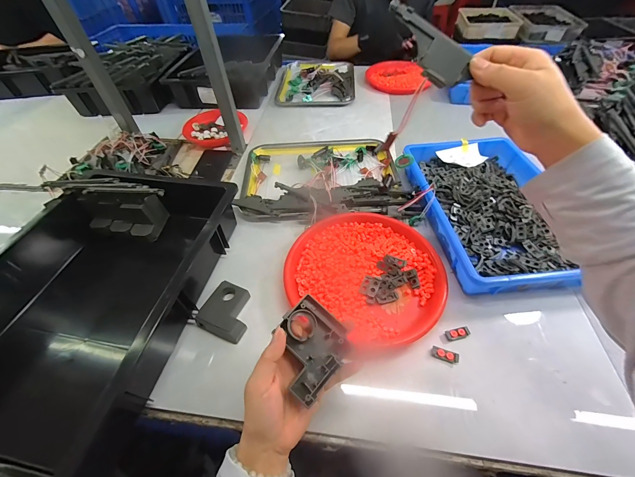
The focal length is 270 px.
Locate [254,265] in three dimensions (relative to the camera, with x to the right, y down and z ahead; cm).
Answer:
(-11.8, 5.1, 51.4)

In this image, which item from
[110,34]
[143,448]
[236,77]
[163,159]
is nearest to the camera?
[143,448]

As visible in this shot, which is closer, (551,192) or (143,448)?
(551,192)

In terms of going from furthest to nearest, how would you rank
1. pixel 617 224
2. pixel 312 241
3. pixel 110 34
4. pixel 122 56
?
pixel 110 34
pixel 122 56
pixel 312 241
pixel 617 224

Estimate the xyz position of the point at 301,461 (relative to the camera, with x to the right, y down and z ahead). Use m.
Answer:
(-0.028, 0.385, 0.472)

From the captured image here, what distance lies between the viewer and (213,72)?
595mm

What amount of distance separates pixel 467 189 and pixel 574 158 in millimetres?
325

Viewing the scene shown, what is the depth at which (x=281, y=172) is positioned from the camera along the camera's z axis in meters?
0.672

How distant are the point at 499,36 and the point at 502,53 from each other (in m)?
2.580

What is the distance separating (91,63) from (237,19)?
195.5cm

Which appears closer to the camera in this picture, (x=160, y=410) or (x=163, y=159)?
(x=160, y=410)

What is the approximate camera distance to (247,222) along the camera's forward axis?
586 mm

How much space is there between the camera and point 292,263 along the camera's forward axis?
1.582 ft

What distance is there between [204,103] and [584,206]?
1.006 metres

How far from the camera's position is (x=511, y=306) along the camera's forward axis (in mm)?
441

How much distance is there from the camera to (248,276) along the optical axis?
1.621 feet

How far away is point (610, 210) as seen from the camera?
0.780 feet

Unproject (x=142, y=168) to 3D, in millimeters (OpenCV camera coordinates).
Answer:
(-454, -180, 709)

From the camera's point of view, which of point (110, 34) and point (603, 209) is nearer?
point (603, 209)

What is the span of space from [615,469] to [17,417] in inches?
36.17

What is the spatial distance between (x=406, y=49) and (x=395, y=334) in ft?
3.792

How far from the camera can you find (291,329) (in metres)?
0.289

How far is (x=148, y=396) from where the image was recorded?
36.4 centimetres
